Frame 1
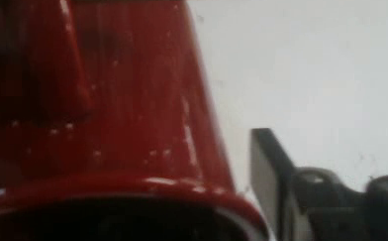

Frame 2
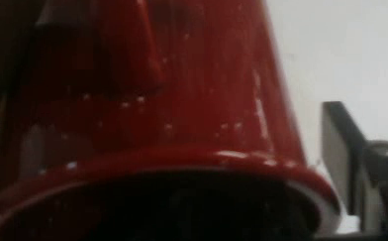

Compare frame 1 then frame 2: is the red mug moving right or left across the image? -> right
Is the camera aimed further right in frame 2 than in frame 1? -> no
